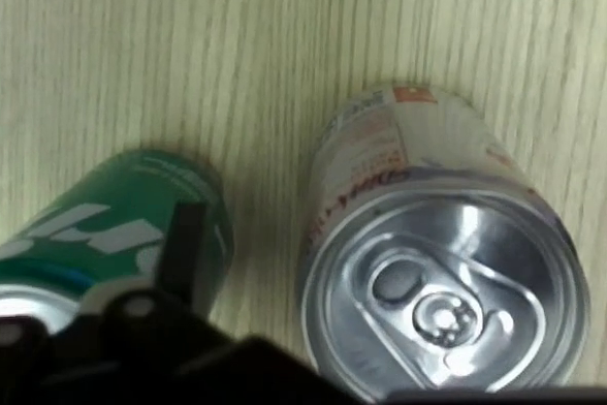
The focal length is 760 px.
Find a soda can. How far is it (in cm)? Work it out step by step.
Pixel: (444, 291)
Edges: (303, 249), (564, 227)
Apparent size = sqrt((564 - 303)**2 + (249 - 227)**2) = 262 px
True size ~ 5.0 cm
Depth = focal length * true size / apparent size = 760 * 5.0 / 262 = 14.5 cm
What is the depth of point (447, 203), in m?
0.144
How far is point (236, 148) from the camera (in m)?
0.253
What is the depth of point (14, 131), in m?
0.259
